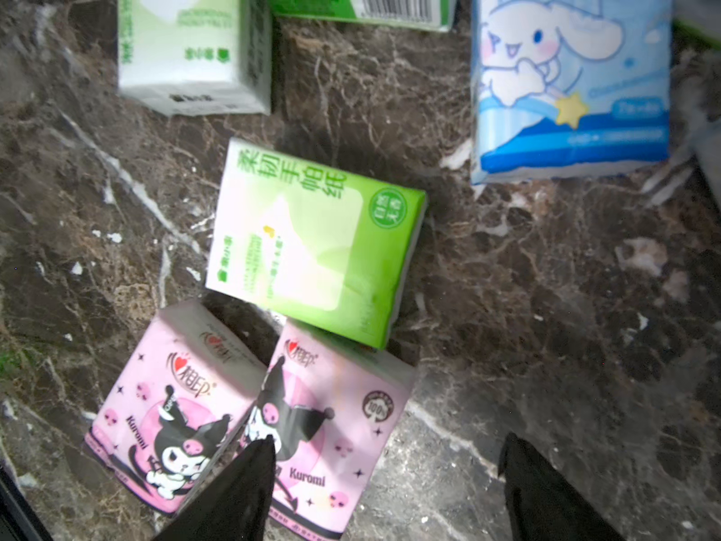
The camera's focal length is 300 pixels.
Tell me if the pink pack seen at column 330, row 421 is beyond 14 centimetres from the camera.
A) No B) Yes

A) No

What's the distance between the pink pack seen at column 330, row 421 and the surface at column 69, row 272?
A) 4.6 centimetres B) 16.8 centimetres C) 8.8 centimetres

B) 16.8 centimetres

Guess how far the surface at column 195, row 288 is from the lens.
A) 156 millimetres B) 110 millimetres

A) 156 millimetres

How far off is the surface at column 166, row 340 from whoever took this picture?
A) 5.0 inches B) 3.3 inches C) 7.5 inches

A) 5.0 inches

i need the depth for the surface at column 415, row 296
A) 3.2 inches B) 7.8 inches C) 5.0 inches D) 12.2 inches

C) 5.0 inches

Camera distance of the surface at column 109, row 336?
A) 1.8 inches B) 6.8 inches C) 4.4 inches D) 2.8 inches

B) 6.8 inches

